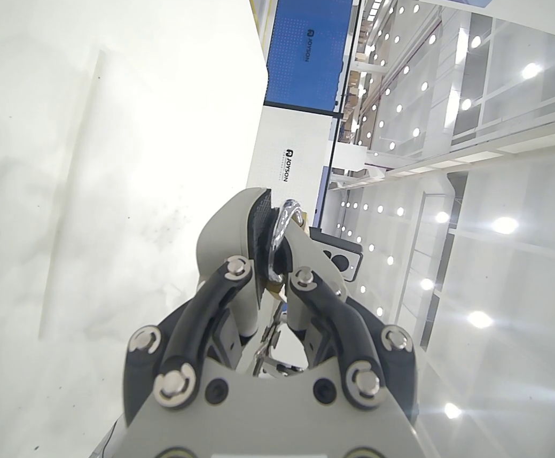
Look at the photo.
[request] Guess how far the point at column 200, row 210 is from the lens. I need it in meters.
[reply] It's 0.399 meters away.
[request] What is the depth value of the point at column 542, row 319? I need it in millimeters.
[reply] It's about 2740 millimeters away.
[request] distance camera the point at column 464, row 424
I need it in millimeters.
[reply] Its depth is about 3457 millimeters.
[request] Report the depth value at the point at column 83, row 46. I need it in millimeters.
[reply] Approximately 136 millimeters.
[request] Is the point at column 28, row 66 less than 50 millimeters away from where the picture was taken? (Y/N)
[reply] N.
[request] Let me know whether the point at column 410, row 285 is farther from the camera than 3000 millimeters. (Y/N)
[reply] Y.
